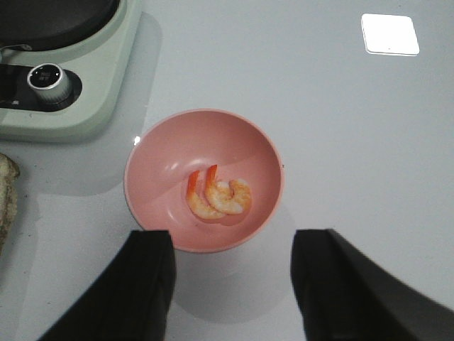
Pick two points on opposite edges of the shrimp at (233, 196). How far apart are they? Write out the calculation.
Actual span ~ 4.8 cm
Edge pixels: (206, 181), (249, 205)
Apparent span = sqrt((249 - 206)**2 + (205 - 181)**2) = 49 px
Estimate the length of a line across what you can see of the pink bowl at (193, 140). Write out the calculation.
Actual span ~ 13.2 cm
Edge pixels: (140, 141), (269, 218)
Apparent span = sqrt((269 - 140)**2 + (218 - 141)**2) = 150 px
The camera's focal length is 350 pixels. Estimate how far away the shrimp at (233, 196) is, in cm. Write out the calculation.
Distance from the camera = focal length * actual span / apparent span = 350 * 4.8 / 49 = 34.3 cm
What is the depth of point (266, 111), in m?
0.40
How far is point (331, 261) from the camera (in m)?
0.09
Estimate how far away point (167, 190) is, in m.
0.34
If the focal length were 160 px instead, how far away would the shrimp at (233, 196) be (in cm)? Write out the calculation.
Distance from the camera = focal length * actual span / apparent span = 160 * 4.8 / 49 = 15.7 cm
